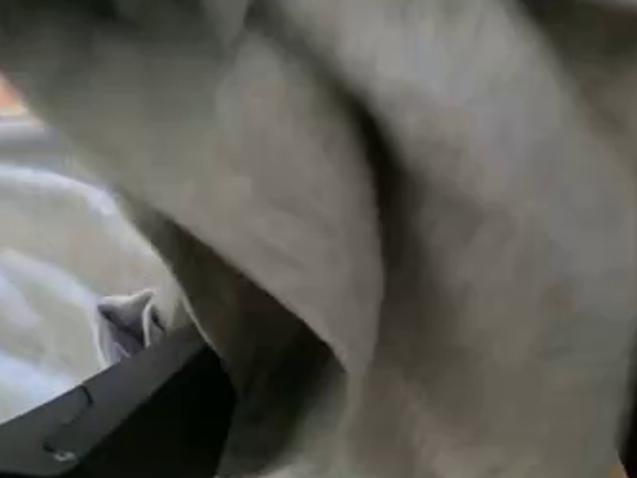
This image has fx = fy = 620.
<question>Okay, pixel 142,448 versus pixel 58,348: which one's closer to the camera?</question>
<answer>pixel 142,448</answer>
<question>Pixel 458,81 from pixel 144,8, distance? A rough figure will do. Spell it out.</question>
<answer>five centimetres</answer>
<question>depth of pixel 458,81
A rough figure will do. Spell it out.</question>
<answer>eight centimetres</answer>
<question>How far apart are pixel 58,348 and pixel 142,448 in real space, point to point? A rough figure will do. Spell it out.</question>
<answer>nineteen centimetres</answer>
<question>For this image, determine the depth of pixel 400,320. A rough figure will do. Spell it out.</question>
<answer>ten centimetres</answer>
